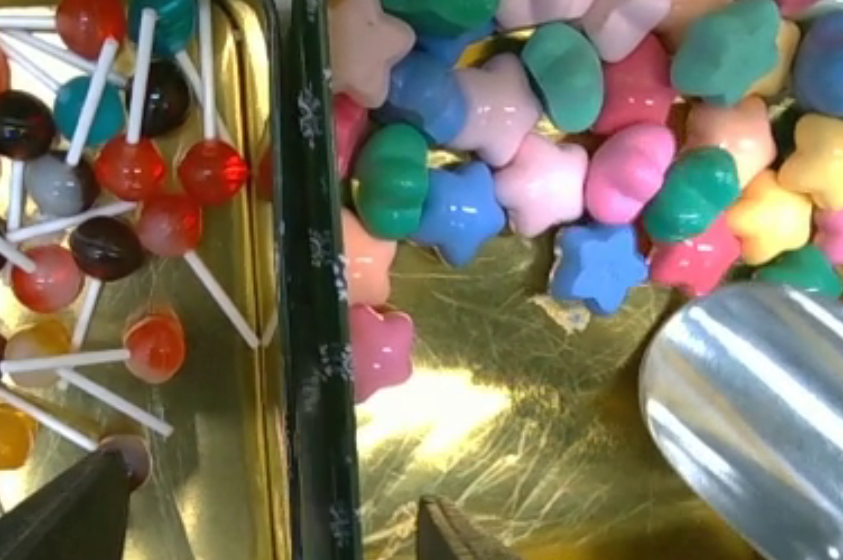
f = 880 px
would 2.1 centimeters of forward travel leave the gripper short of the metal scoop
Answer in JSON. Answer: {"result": true}
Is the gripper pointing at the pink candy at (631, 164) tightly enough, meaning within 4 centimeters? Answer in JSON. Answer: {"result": false}
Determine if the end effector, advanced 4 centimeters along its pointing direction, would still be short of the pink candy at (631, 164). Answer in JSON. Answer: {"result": true}
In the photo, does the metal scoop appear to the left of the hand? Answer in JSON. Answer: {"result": false}
